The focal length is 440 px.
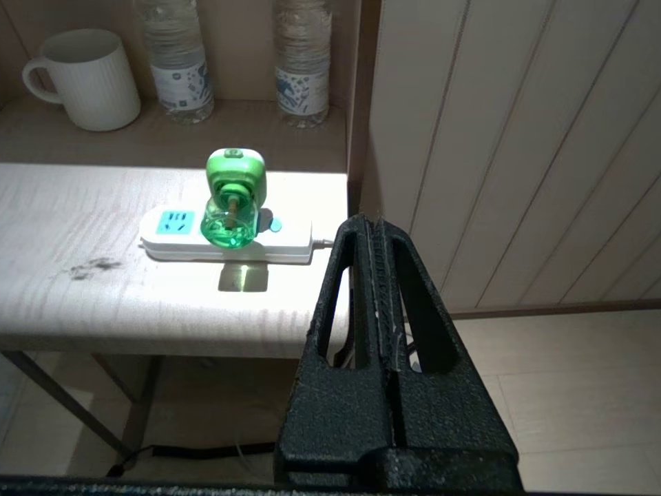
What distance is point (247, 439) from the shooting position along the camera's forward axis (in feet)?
3.380

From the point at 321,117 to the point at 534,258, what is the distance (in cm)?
68.9

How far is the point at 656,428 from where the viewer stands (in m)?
1.078

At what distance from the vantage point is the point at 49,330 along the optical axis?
0.402 metres

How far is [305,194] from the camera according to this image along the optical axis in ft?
1.595

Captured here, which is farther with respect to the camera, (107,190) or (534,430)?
(534,430)

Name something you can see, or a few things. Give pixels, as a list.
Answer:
- thin white cord (323, 241)

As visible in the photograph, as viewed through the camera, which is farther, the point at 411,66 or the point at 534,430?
the point at 534,430

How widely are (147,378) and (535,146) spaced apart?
3.313 feet

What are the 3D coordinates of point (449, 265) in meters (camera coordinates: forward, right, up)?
(1.043, 0.279, -0.040)

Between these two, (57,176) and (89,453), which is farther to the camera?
(89,453)

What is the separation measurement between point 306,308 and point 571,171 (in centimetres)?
67.2

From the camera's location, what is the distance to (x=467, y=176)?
32.65 inches

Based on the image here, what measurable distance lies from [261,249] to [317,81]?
23.7cm

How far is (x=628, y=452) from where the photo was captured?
3.448 feet

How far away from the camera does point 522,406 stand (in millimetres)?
1097

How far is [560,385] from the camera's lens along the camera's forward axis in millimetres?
1120

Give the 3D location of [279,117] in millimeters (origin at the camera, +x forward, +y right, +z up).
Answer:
(596, -68, 175)
